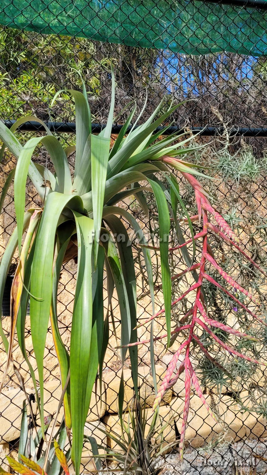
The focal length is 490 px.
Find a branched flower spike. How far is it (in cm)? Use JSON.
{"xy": [199, 304], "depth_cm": 133.6}
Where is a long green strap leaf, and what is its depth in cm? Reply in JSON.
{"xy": [45, 275], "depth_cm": 124.5}
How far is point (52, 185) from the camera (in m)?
1.564
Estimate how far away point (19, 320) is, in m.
1.366
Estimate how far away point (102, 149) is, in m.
1.322
